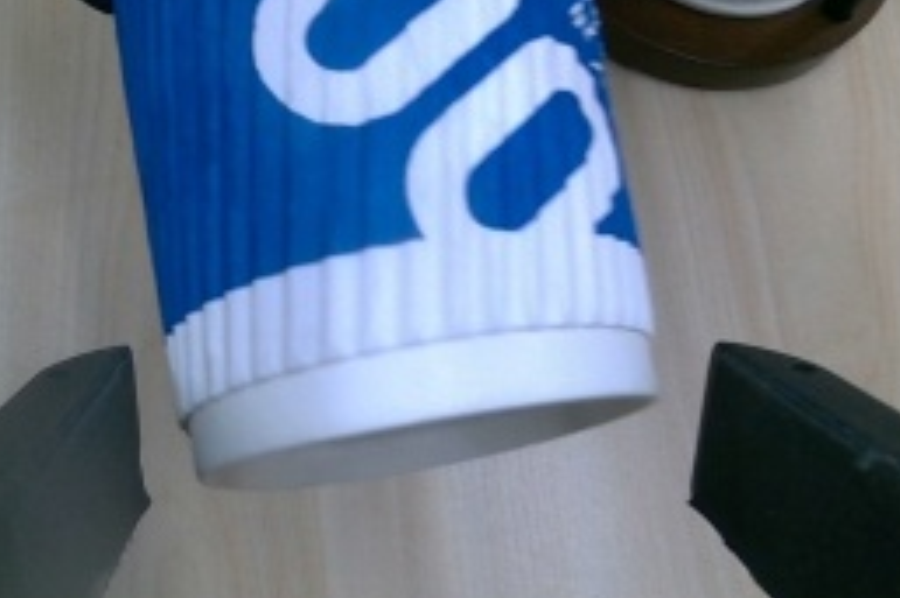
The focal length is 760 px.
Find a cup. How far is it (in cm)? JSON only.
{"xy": [393, 236], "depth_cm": 7.4}
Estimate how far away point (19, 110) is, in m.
0.198
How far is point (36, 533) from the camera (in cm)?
6.9
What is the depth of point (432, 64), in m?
0.075
